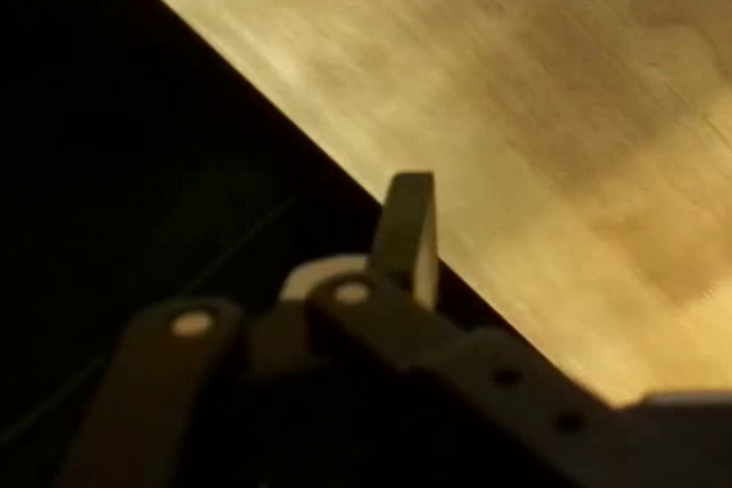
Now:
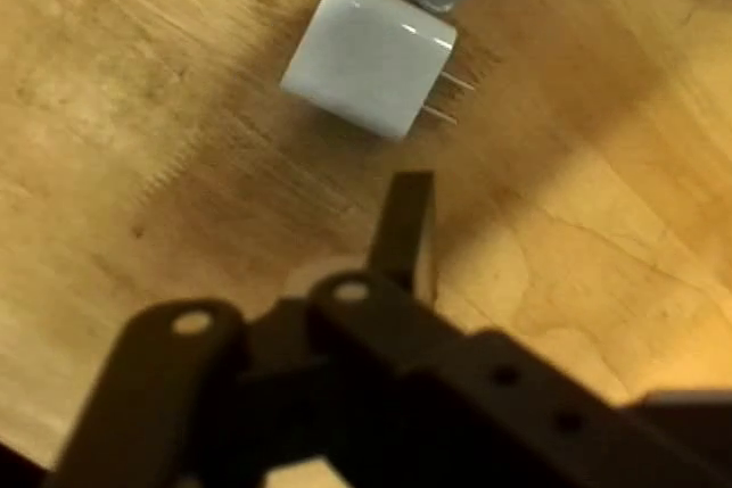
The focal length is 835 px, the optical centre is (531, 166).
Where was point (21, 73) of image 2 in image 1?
out of view
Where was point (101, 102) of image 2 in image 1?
out of view
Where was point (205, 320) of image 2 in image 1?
on the gripper
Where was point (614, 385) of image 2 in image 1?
[722, 90]
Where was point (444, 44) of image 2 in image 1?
out of view
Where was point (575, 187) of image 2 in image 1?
out of view
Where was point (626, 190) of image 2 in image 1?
out of view
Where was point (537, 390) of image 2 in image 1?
on the gripper
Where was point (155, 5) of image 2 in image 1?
out of view
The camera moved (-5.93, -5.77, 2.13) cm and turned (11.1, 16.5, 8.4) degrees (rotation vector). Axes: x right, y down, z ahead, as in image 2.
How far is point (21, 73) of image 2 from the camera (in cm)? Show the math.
Match in image 1: out of view, so can't triangulate
Depth ≈ 26.6 cm
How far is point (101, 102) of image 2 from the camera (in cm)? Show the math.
Match in image 1: out of view, so can't triangulate
Depth ≈ 27.4 cm
